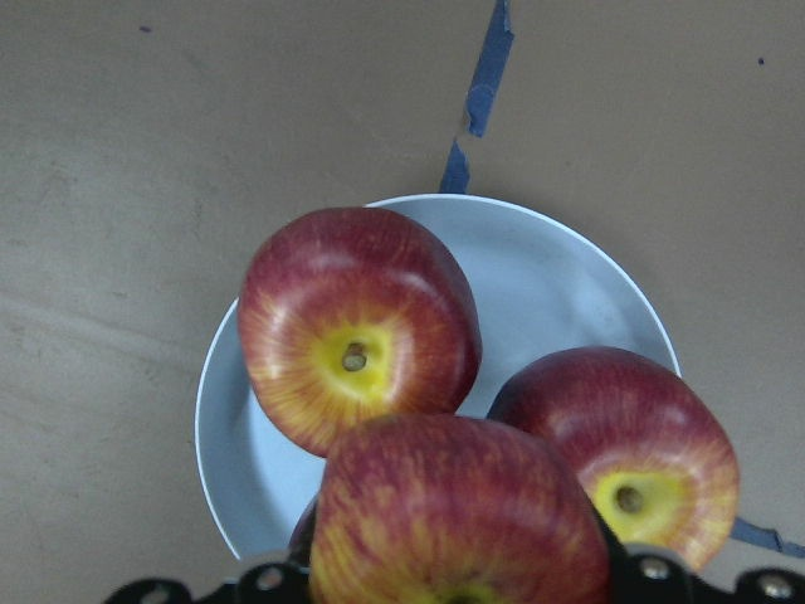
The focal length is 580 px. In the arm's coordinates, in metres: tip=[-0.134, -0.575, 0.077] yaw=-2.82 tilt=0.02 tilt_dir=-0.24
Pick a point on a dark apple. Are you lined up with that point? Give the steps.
Dark apple: pixel (359, 330)
Going straight down, the gripper lands at: (439, 427)
Gap right in the image: about -0.024 m
Gap up in the image: about 0.050 m
Image right, in the arm's axes = (cos(yaw), sin(yaw)) = (cos(-2.82), sin(-2.82)) = (-0.949, -0.316)
Image up, in the arm's axes = (-sin(yaw), cos(yaw)) = (0.316, -0.949)
Move = gap right * image right + gap up * image up = -0.024 * (-0.949, -0.316) + 0.050 * (0.316, -0.949) = (0.039, -0.040) m
Goal = tip + move = (-0.134, -0.575) + (0.039, -0.040) = (-0.095, -0.615) m
Distance to move = sqrt(0.039^2 + (-0.040)^2) = 0.056 m
Lined up (within 0.02 m)? 0.056 >= 0.02, so no
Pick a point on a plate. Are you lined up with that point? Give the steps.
Plate: pixel (549, 292)
Going straight down, the gripper lands at: (439, 427)
Gap right in the image: about 0.042 m
Gap up in the image: about 0.054 m
Image right, in the arm's axes = (cos(yaw), sin(yaw)) = (cos(-2.82), sin(-2.82)) = (-0.949, -0.316)
Image up, in the arm's axes = (-sin(yaw), cos(yaw)) = (0.316, -0.949)
Move = gap right * image right + gap up * image up = 0.042 * (-0.949, -0.316) + 0.054 * (0.316, -0.949) = (-0.023, -0.065) m
Goal = tip + move = (-0.134, -0.575) + (-0.023, -0.065) = (-0.157, -0.640) m
Distance to move = sqrt((-0.023)^2 + (-0.065)^2) = 0.069 m
Lined up (within 0.02 m)? 0.069 >= 0.02, so no
